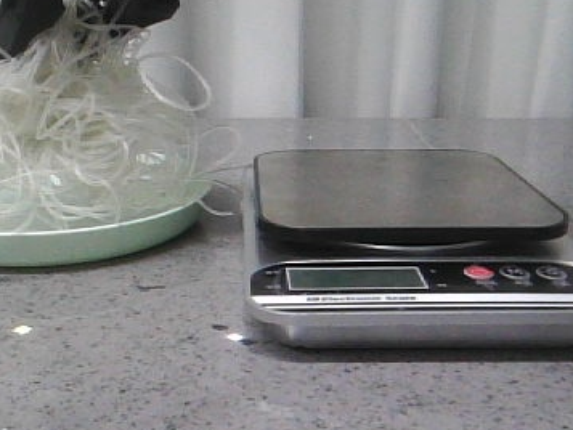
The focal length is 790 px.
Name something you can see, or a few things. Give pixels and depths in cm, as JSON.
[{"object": "black silver kitchen scale", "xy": [394, 246], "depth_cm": 34.0}]
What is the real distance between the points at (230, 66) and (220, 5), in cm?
6.0
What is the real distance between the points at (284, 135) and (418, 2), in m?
0.170
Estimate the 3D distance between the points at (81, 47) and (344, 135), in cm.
50.5
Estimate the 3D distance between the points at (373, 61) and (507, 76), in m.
0.139
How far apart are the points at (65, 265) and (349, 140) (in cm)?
53.3
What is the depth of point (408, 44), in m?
0.738
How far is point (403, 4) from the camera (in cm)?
73.1
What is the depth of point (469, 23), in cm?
78.4
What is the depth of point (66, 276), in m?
0.378
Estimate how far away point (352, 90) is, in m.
0.824
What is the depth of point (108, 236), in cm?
37.8
